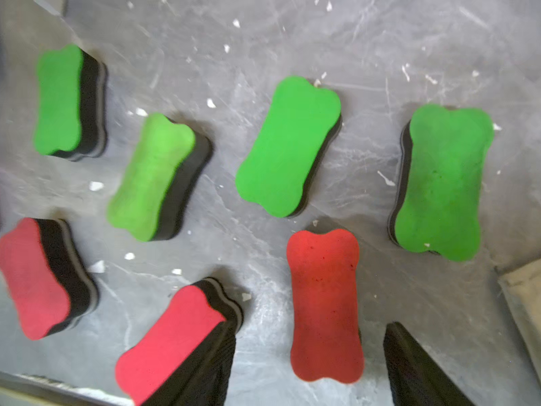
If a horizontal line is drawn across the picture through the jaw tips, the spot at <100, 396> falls below it.
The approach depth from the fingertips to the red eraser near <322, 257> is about 0.033 meters.
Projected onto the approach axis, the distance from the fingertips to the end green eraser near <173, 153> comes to 0.071 meters.
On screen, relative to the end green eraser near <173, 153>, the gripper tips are lower.
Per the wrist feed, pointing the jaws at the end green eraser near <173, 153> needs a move up.
